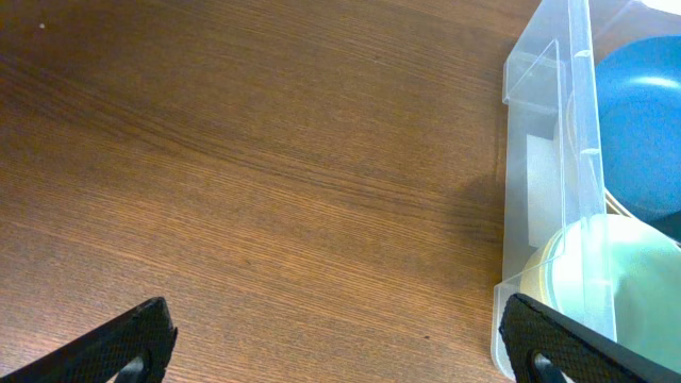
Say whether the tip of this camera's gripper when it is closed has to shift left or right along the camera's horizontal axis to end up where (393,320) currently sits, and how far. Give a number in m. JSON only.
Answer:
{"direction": "right", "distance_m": 0.044}

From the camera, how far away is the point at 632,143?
0.350 metres

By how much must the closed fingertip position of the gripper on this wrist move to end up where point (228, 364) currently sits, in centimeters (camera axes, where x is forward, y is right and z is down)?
(17.1, -8.7, 9.9)

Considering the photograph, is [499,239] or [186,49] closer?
[499,239]

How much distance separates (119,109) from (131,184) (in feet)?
0.279

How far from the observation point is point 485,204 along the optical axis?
34.0 cm

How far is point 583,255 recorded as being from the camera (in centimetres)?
19.1

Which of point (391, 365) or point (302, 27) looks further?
point (302, 27)

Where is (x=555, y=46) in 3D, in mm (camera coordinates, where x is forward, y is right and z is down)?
(283, 177, -121)

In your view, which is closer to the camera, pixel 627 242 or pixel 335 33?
pixel 627 242

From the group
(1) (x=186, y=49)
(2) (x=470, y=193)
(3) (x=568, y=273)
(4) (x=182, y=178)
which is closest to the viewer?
(3) (x=568, y=273)

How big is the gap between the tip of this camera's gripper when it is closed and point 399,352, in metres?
0.216

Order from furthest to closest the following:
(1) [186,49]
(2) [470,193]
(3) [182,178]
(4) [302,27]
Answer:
(4) [302,27] → (1) [186,49] → (2) [470,193] → (3) [182,178]

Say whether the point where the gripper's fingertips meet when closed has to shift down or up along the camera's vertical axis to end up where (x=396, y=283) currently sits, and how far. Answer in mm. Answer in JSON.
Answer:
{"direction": "down", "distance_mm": 46}

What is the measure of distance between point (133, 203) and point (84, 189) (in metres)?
0.046

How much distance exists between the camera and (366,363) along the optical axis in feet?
0.907

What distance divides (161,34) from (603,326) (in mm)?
460

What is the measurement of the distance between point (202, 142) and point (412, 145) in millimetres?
209

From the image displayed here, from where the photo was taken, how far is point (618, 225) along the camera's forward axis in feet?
0.877

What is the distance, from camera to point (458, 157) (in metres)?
0.358

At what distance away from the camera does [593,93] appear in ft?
0.747

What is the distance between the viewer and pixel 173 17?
0.389 meters

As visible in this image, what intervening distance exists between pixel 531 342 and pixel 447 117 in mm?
323

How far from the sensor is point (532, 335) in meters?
0.082

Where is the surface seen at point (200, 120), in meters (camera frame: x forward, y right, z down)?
(0.342, -0.141, -0.071)

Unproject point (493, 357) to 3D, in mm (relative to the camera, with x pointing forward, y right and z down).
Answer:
(288, 127, 139)
